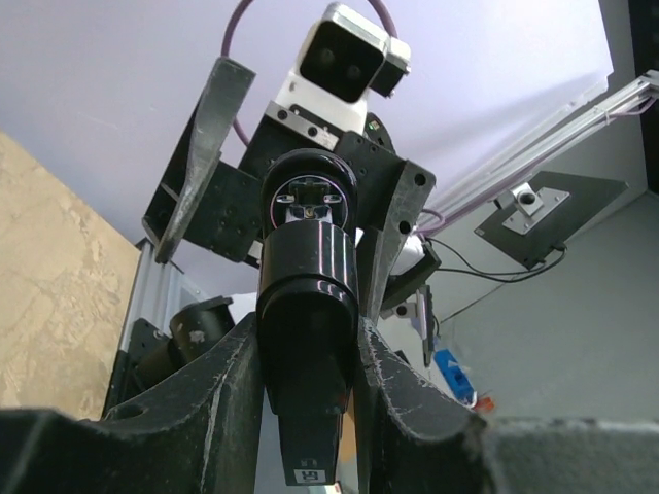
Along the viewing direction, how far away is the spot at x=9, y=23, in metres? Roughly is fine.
Approximately 0.58 m.
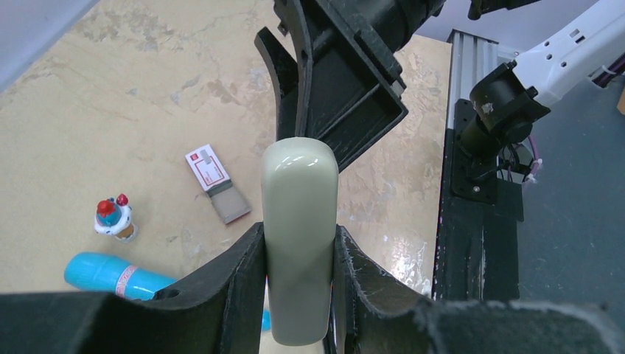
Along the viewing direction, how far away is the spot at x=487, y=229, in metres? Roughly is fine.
Approximately 0.45 m.
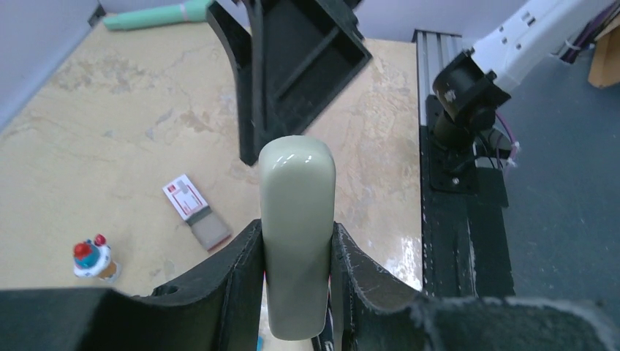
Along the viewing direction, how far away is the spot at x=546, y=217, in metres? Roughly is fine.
Approximately 0.45 m.
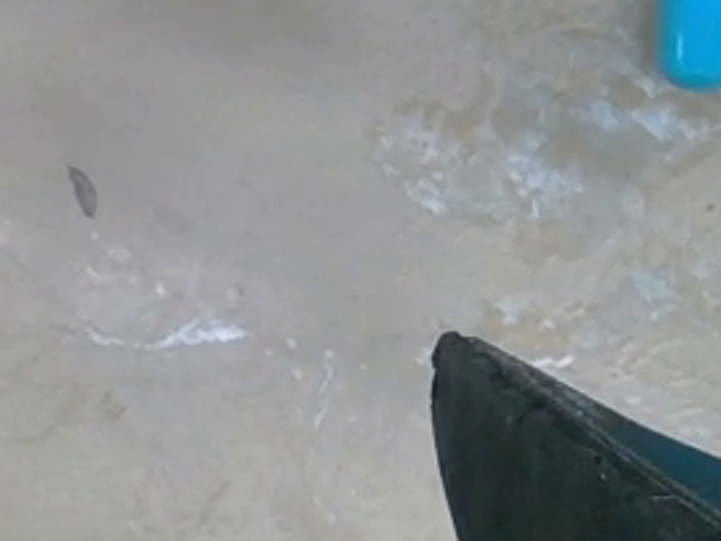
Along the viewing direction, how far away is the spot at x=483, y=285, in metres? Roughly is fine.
Approximately 0.29 m.
